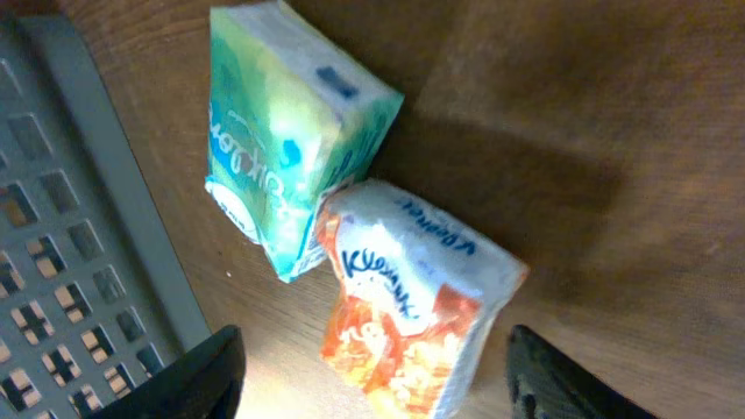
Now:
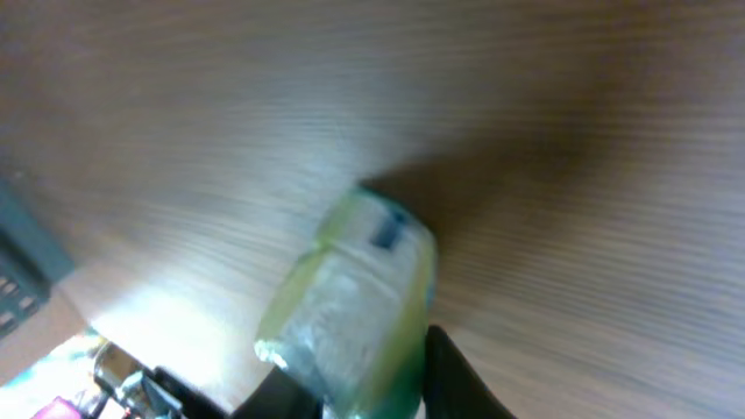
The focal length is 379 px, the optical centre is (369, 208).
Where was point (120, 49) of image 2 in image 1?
out of view
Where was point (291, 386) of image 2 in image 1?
on the gripper
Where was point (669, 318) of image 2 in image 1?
out of view
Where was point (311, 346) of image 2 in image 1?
moved
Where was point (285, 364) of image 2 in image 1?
moved
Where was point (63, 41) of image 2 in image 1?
out of view
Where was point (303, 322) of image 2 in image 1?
moved
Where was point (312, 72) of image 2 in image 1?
out of view
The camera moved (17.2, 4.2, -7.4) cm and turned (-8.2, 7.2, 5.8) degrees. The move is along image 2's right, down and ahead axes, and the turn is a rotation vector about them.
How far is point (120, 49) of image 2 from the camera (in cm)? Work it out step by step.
In image 1: out of view, so can't triangulate
Depth ≈ 12.2 cm
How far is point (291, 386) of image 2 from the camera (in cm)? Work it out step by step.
In image 1: it moves with the camera, so can't triangulate
Depth ≈ 6.4 cm
